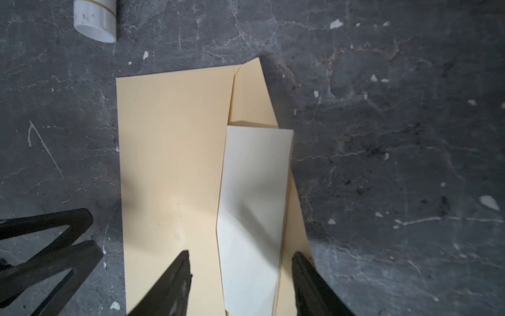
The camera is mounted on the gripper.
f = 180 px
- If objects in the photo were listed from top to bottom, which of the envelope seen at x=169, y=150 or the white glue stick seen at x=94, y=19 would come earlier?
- The white glue stick.
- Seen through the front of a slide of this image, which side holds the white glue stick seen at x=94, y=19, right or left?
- Left.
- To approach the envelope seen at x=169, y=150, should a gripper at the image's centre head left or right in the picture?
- Left.
